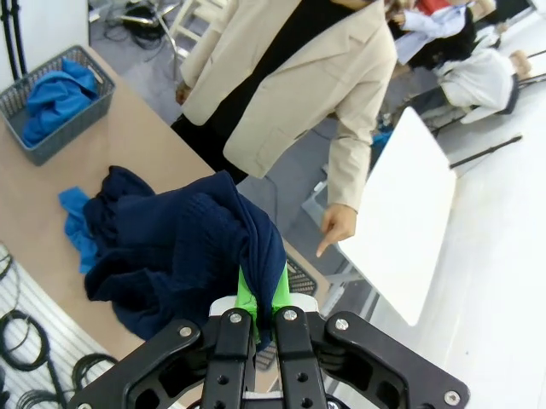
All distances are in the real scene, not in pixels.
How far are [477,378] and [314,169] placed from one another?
182.3 cm

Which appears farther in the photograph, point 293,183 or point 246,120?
point 293,183

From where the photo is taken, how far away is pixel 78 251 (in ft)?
2.207

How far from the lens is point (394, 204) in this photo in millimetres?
1333

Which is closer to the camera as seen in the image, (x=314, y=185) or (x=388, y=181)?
(x=388, y=181)

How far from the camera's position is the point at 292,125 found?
2.687ft

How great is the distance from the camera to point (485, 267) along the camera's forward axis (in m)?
1.652

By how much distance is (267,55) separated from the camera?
0.694 m

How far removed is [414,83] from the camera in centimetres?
354.8

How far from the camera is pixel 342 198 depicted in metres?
0.794

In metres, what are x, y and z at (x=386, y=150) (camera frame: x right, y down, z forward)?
(0.532, -0.279, 1.424)

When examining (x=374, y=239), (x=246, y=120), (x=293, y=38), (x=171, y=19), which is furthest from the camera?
(x=171, y=19)

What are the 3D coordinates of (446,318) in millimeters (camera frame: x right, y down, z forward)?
(1046, 680, 1622)

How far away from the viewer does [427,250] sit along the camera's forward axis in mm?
1369

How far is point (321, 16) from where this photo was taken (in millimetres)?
590

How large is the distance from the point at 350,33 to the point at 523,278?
1644 mm

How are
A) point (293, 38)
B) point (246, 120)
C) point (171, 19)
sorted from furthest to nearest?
point (171, 19), point (246, 120), point (293, 38)

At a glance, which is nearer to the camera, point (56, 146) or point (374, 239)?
point (56, 146)

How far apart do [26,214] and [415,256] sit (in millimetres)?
1469

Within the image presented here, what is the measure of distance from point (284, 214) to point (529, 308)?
1.648 metres

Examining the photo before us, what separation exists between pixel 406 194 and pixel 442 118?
2.151m

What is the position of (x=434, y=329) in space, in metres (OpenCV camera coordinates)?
(0.972, 0.748, 1.631)

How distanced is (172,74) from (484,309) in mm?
2517
